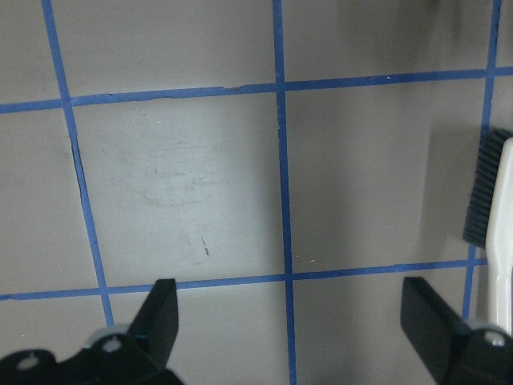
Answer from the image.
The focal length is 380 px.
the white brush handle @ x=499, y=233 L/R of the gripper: Right.
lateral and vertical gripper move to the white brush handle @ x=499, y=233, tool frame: Right: 252 mm, down: 63 mm.
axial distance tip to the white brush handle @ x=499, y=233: 264 mm.
